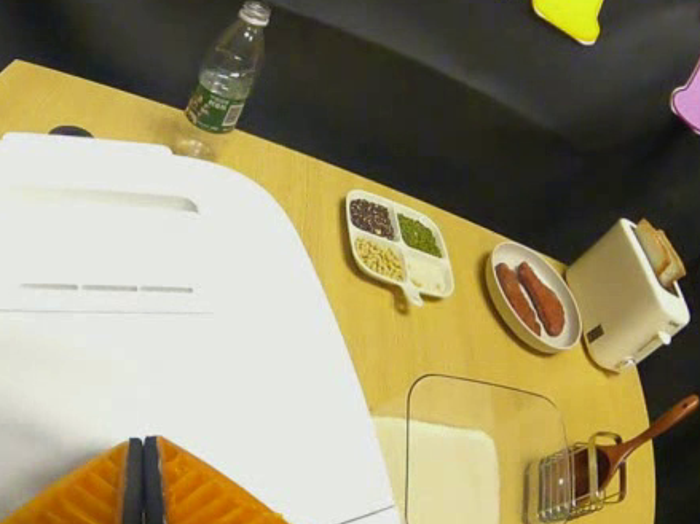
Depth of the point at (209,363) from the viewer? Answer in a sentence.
In this image, the depth of the point at (209,363) is roughly 19.4 centimeters.

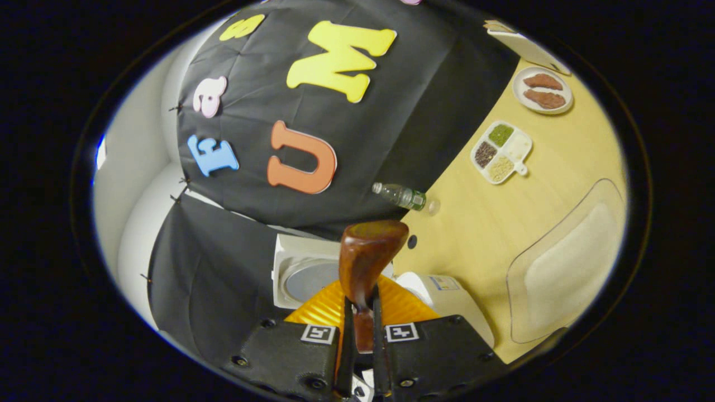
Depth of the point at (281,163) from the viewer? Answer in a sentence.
In this image, the depth of the point at (281,163) is roughly 63.6 centimeters.

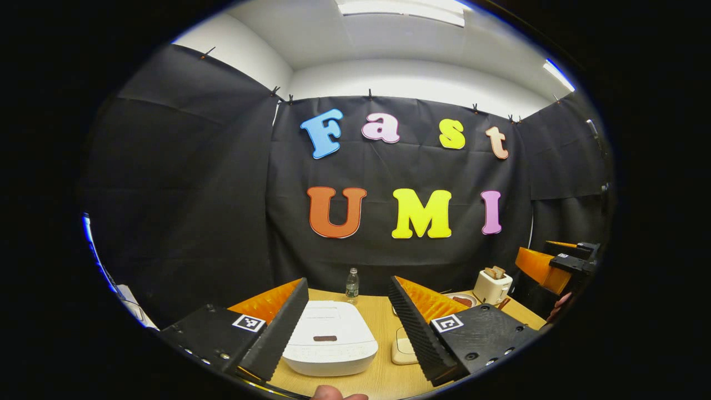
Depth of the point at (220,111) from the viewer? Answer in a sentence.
In this image, the depth of the point at (220,111) is roughly 55.0 centimeters.

